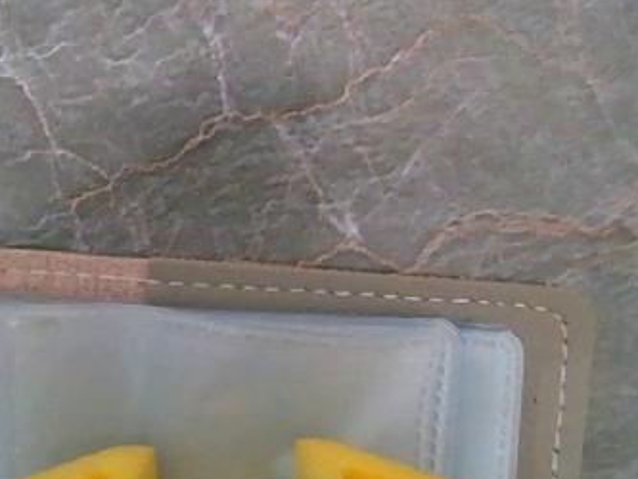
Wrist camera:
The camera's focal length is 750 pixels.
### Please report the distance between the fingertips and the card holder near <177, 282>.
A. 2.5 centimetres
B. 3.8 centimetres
A

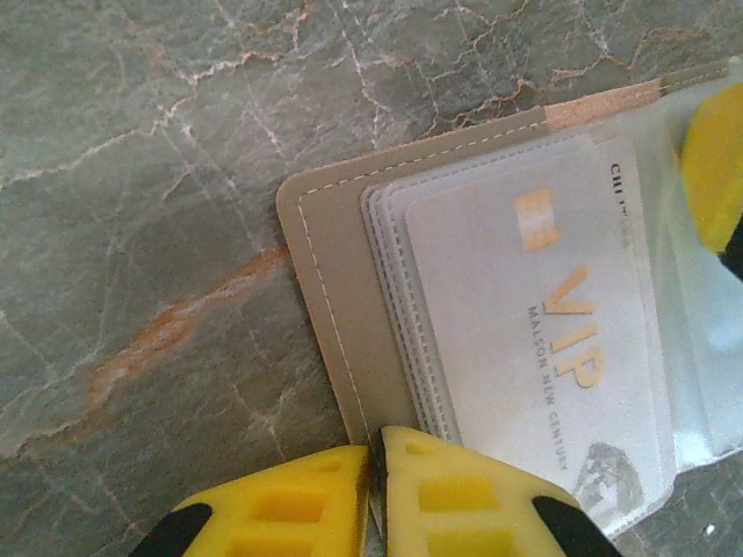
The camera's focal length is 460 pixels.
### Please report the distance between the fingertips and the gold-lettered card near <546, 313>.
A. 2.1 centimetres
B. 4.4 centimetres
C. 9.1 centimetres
B

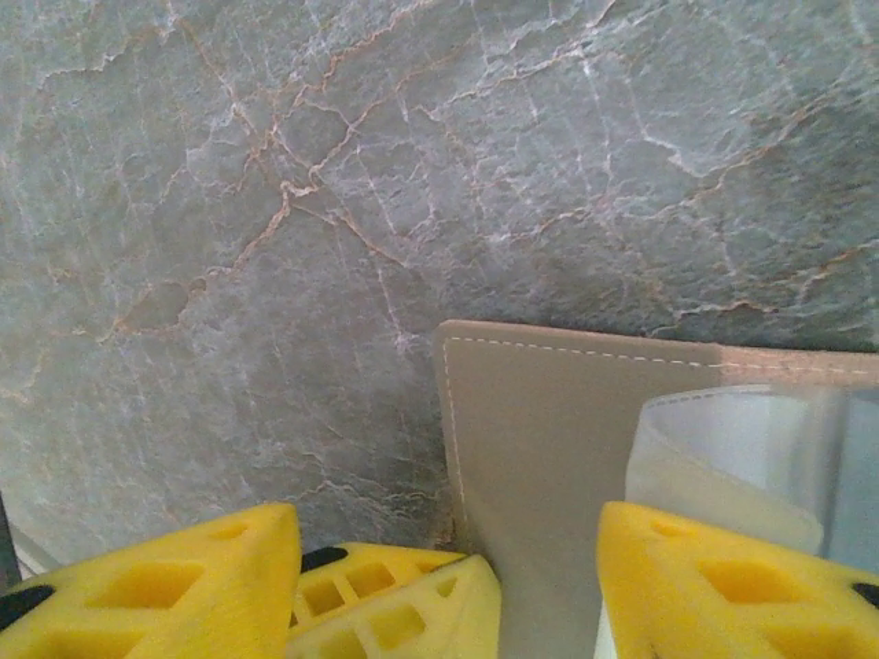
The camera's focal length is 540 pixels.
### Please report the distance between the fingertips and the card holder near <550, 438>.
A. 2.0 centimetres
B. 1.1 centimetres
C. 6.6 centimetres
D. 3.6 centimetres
D

